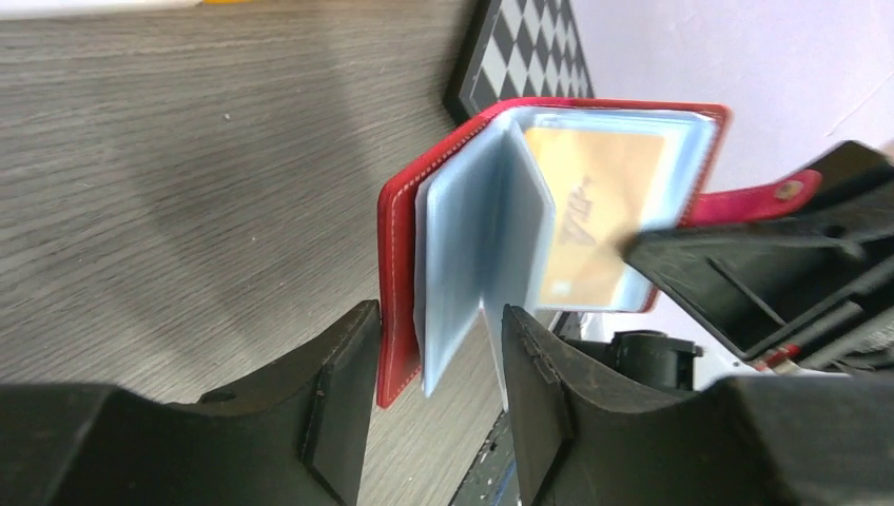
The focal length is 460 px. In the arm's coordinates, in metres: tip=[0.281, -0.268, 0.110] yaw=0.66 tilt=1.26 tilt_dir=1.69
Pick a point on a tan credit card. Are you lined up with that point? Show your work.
Tan credit card: pixel (597, 163)
Where the gripper would land if lowered straight down: (437, 310)
Offset right in the picture ≈ 0.044 m
Offset up in the picture ≈ 0.054 m
Picture right, in the arm's axes = (cos(yaw), sin(yaw)) = (cos(0.66), sin(0.66)) = (0.790, 0.613)
Picture up, in the arm's axes = (-sin(yaw), cos(yaw)) = (-0.613, 0.790)
Move = offset right × picture right + offset up × picture up = 0.044 × (0.790, 0.613) + 0.054 × (-0.613, 0.790) = (0.002, 0.070) m
Goal = tip + move = (0.281, -0.268) + (0.002, 0.070) = (0.283, -0.198) m
Distance to move = √(0.002² + 0.070²) = 0.070 m
Lined up (within 0.02 m)? 0.070 ≥ 0.02, so no
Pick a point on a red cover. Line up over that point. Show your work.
Red cover: pixel (399, 358)
Where the gripper would land if lowered straight down: (437, 310)
Offset right in the picture ≈ -0.006 m
Offset up in the picture ≈ -0.016 m
Picture right, in the arm's axes = (cos(yaw), sin(yaw)) = (cos(0.66), sin(0.66)) = (0.790, 0.613)
Picture up, in the arm's axes = (-sin(yaw), cos(yaw)) = (-0.613, 0.790)
Move = offset right × picture right + offset up × picture up = -0.006 × (0.790, 0.613) + (-0.016) × (-0.613, 0.790) = (0.005, -0.016) m
Goal = tip + move = (0.281, -0.268) + (0.005, -0.016) = (0.286, -0.284) m
Distance to move = √(0.005² + (-0.016)²) = 0.017 m
Lined up to begin with (within 0.02 m)? 0.017 < 0.02, so yes
